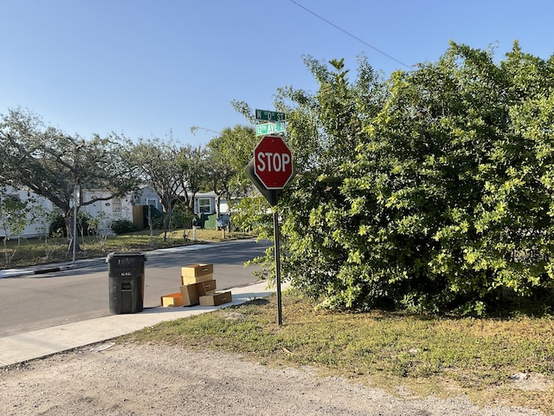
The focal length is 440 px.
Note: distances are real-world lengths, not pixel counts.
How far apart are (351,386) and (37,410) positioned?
9.45ft

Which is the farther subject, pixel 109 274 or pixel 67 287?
pixel 67 287

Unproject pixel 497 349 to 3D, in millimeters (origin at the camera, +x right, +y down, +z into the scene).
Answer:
(2399, 1541, 4750)

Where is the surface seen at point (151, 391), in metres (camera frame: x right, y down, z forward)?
(-1.23, 1.79, 4.25)

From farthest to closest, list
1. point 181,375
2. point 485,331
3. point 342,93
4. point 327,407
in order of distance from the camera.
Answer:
point 342,93, point 485,331, point 181,375, point 327,407

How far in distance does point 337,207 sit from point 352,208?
0.48 metres

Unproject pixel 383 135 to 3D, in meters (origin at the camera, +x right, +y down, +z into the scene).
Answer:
(1.45, -0.98, 5.91)

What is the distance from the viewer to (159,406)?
387cm

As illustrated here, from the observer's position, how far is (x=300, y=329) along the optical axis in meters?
6.07

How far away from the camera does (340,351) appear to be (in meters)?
5.07

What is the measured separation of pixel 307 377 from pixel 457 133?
136 inches

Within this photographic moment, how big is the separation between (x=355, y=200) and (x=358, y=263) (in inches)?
34.2

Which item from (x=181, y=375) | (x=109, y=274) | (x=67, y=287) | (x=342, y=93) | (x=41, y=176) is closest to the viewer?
(x=181, y=375)

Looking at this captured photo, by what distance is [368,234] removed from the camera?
239 inches

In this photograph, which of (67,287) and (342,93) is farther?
(67,287)

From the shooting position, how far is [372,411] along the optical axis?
3.57 m

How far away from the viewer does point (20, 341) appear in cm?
638

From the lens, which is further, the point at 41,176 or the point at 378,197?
the point at 41,176

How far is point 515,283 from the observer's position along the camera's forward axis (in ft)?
17.4

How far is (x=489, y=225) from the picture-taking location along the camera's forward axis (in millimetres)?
5414

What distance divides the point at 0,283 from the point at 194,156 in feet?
49.8

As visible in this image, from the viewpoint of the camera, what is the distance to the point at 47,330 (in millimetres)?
6957

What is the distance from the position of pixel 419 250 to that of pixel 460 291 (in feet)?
2.53
